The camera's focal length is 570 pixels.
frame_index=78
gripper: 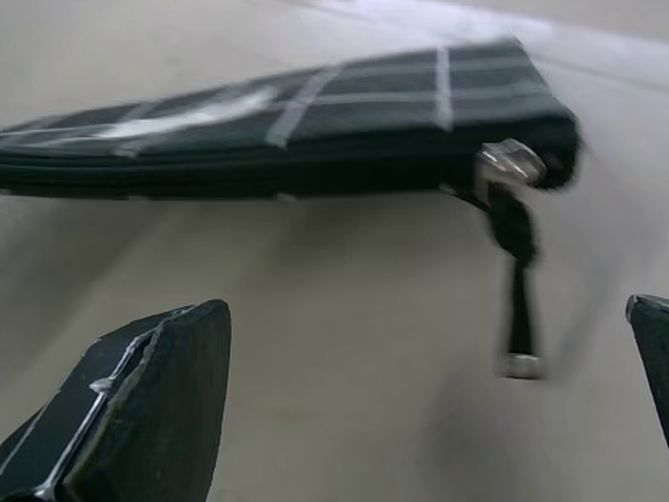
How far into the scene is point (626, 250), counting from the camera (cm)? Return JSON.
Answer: {"estimate_cm": 14.5}
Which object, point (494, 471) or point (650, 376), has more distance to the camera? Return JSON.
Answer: {"estimate": "point (494, 471)"}
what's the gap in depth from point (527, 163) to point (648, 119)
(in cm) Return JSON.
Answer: {"estimate_cm": 4.8}
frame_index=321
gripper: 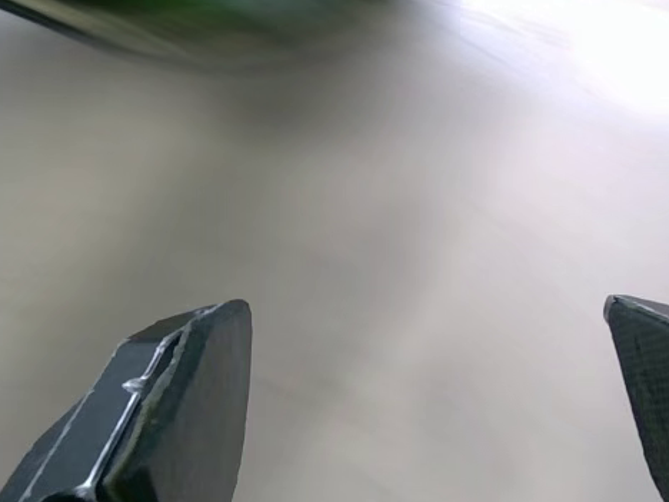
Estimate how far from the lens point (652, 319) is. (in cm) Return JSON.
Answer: {"estimate_cm": 8.1}
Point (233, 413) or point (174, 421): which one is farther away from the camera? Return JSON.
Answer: {"estimate": "point (233, 413)"}
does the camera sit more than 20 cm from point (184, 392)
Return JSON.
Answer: {"estimate": false}
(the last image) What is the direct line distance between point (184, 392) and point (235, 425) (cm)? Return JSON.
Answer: {"estimate_cm": 2.1}
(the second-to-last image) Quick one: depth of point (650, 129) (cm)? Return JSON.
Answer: {"estimate_cm": 16.7}
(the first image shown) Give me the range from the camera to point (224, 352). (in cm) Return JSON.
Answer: {"estimate_cm": 9.7}
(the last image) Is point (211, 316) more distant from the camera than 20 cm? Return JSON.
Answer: {"estimate": false}
